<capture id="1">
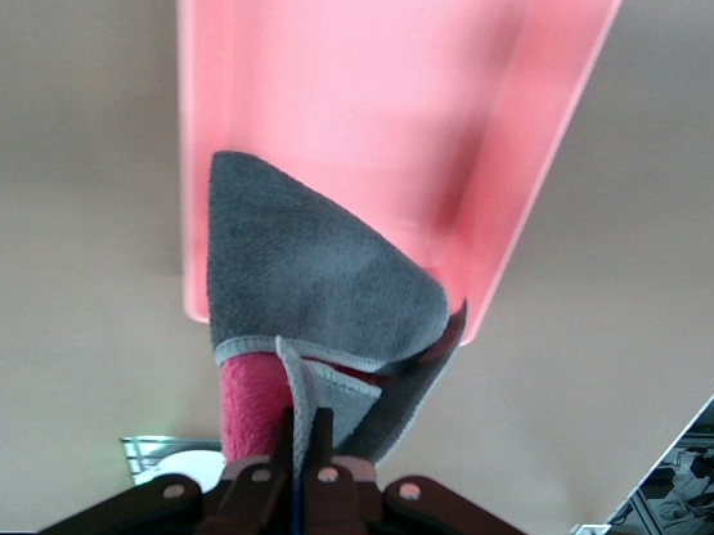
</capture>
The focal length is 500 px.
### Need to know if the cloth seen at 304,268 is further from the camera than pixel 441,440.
no

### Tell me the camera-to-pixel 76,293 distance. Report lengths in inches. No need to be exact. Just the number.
20

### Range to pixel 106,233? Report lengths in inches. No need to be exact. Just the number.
18

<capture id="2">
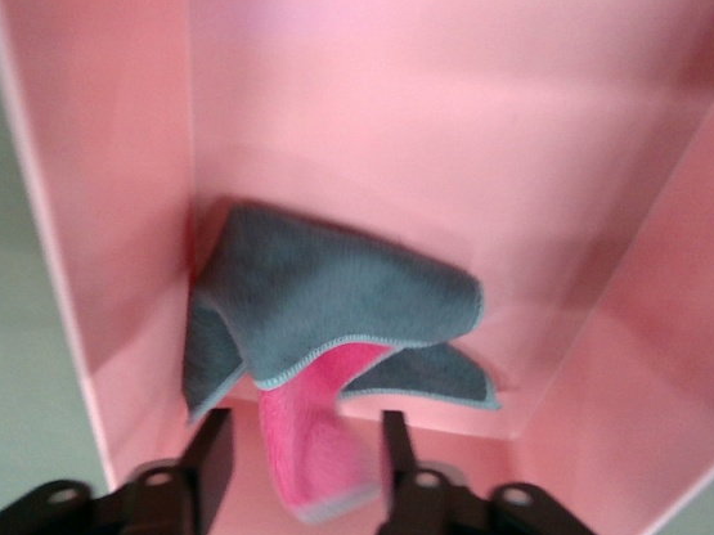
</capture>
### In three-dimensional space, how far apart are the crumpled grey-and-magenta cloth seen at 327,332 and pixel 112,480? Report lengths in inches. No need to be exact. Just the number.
5

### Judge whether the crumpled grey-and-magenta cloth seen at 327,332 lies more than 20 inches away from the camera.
no

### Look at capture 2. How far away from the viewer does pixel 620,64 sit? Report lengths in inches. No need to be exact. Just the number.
8

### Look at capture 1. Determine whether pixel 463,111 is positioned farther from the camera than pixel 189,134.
yes

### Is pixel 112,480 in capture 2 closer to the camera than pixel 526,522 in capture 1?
yes

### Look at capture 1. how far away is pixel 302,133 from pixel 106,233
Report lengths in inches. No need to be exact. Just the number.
8

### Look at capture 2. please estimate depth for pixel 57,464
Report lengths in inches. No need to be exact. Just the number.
16

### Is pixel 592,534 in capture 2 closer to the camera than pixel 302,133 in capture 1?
yes

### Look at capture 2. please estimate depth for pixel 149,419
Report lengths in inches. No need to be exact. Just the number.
10

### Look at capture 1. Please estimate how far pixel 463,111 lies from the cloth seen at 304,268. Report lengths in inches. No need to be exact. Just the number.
11

